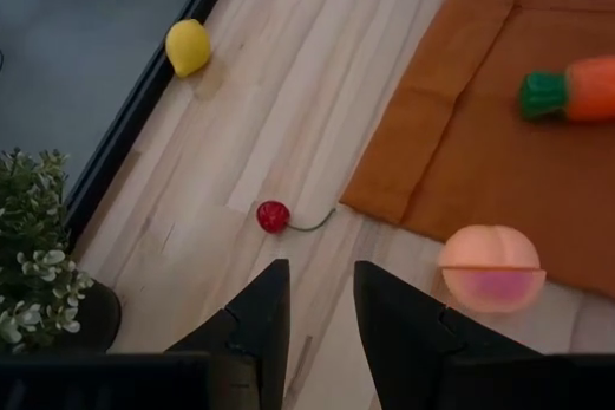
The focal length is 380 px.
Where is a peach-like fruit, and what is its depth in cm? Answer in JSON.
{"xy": [489, 268], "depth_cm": 20.3}
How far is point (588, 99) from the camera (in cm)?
23.9
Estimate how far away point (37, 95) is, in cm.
207.5
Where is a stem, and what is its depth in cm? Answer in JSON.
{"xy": [305, 229], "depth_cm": 29.8}
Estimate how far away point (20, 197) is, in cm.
20.8
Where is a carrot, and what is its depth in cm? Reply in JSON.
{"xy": [599, 88], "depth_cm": 23.6}
